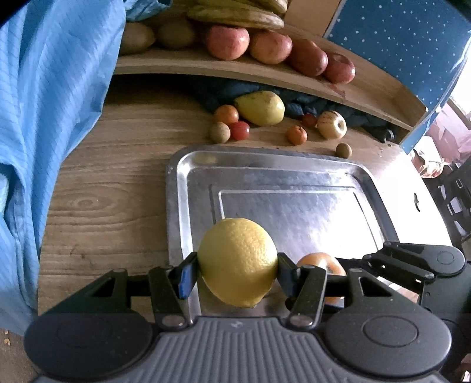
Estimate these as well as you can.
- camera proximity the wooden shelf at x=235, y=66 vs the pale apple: wooden shelf
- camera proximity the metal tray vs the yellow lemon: yellow lemon
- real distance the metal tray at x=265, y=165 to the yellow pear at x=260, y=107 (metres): 0.080
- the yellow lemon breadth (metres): 0.052
